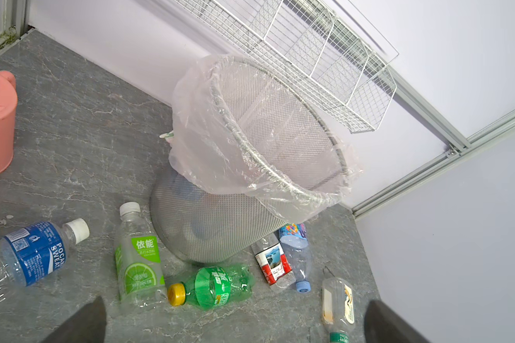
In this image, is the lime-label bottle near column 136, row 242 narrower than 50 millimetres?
No
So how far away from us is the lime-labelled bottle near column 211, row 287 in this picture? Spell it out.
Four hundred twenty-four millimetres
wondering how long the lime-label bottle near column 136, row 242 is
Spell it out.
One hundred fifty-seven millimetres
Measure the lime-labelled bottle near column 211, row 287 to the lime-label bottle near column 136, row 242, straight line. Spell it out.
One hundred thirty-eight millimetres
